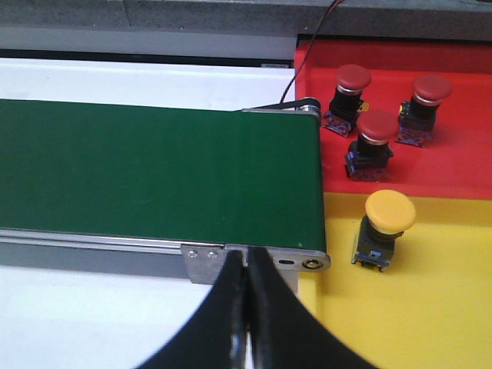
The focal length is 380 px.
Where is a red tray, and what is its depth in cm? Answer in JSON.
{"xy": [453, 164], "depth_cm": 41.7}
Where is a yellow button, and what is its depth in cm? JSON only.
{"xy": [390, 211], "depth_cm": 29.3}
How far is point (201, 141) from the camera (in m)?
0.355
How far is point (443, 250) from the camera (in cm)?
35.4
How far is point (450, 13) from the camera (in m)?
0.448
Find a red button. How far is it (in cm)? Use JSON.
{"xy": [354, 77], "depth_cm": 39.7}
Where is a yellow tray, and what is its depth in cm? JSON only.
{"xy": [419, 314], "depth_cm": 31.8}
